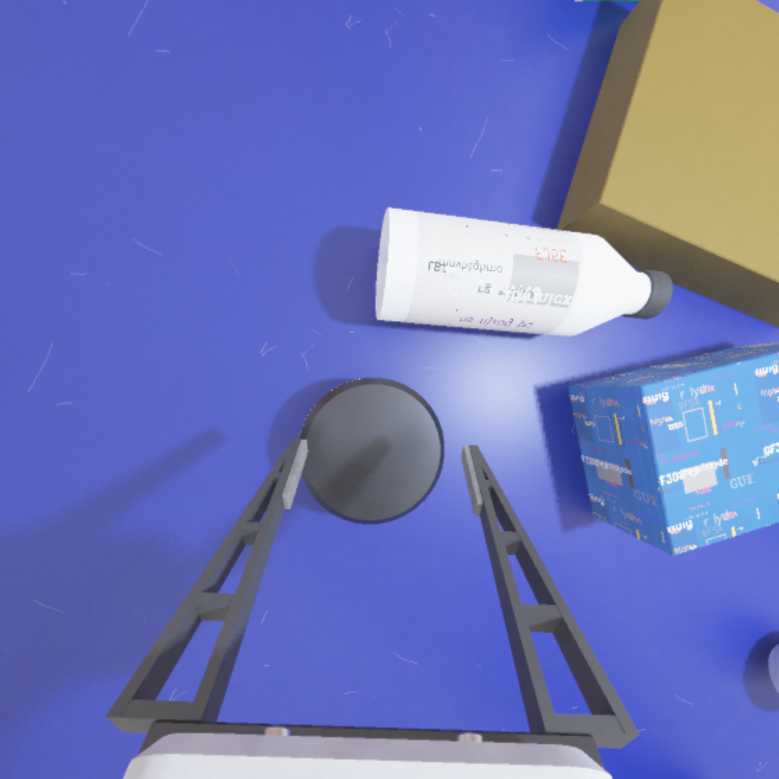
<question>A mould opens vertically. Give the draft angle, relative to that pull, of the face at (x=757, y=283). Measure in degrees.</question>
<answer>0</answer>
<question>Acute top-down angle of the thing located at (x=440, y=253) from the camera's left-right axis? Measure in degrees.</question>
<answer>3</answer>
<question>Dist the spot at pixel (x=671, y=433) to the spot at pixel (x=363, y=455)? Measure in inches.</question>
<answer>7</answer>
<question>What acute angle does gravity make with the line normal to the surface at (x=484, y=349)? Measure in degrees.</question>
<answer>0</answer>
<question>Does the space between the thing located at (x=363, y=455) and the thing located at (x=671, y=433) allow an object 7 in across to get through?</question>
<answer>No.</answer>
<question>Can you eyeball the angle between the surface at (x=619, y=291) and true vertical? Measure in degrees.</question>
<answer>58</answer>
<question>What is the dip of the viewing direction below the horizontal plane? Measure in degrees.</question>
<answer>82</answer>
